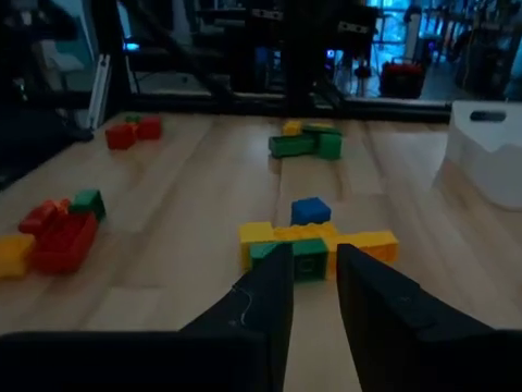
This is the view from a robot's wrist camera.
If the small blue cube near [310, 211] is pushed straight away from the small yellow block near [1, 261], which way does the small blue cube near [310, 211] slide in the image, right or left?
A. left
B. right
B.

To set a sponge in the same half of the image as the small yellow block near [1, 261], should the robot put it in the left or right half?
A. right
B. left
B.

